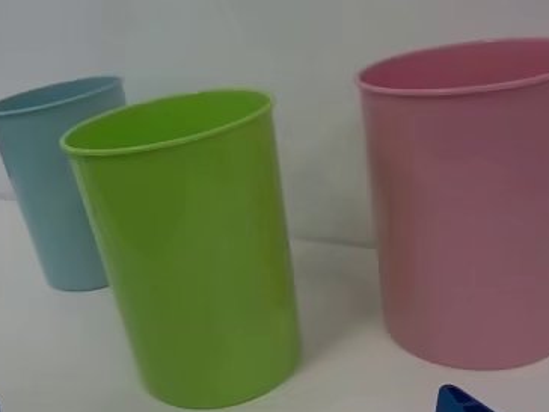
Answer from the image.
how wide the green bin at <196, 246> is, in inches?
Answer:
Maybe 5.5 inches.
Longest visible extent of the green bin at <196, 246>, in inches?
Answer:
Roughly 10.4 inches at its longest.
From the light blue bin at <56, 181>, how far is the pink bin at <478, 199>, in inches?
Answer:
Roughly 16.5 inches in a straight line.
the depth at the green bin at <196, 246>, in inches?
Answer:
That's 15.9 inches.
